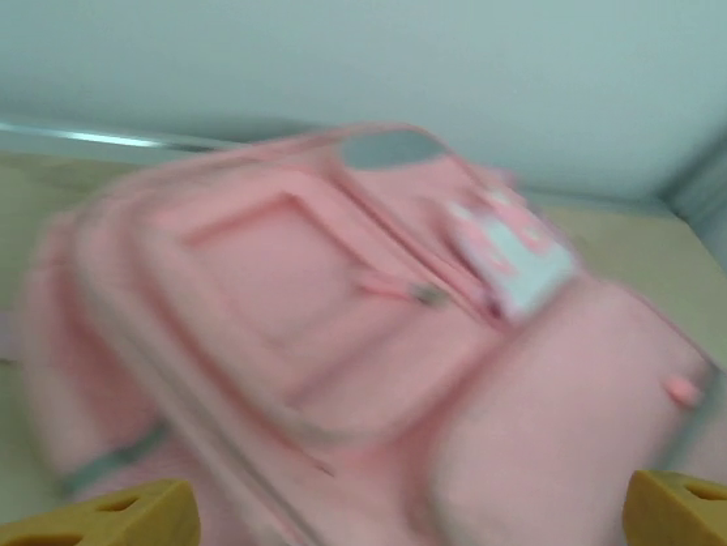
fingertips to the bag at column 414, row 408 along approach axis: 108 millimeters.
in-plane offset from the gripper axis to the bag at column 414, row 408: 4 millimeters right, 61 millimeters down.
